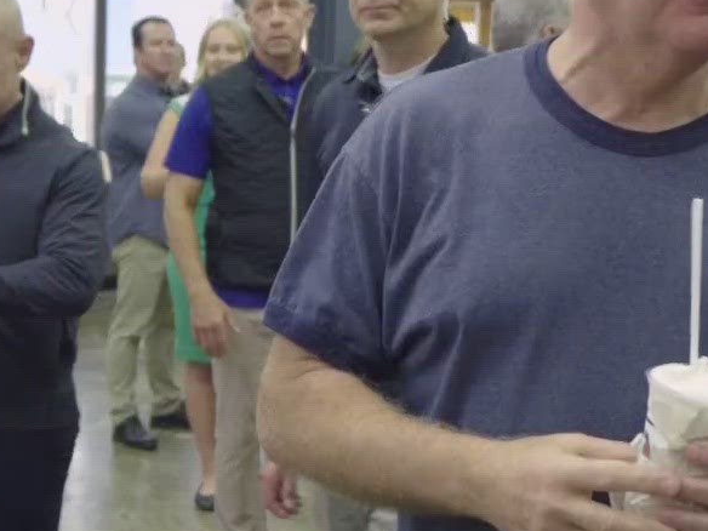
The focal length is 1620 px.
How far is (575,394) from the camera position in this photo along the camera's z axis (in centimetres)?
159

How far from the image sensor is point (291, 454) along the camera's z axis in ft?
5.70

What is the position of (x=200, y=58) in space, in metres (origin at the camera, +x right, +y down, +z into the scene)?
(-0.65, -0.88, 6.97)

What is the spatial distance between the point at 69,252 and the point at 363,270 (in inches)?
68.2

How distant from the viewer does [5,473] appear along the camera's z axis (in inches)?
131

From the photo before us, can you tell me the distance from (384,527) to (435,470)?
1.33 metres

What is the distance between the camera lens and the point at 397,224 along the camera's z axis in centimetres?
170

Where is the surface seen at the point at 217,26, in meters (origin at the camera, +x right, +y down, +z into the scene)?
(-0.56, -0.98, 6.73)

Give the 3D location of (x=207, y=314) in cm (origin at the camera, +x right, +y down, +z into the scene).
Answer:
(-41, 14, 454)

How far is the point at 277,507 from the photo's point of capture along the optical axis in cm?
344

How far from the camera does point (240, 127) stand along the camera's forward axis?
4655 millimetres

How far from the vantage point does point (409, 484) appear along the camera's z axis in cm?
161

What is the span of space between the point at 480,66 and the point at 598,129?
167 mm

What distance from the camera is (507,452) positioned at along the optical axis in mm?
1526

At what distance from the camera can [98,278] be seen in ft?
11.0
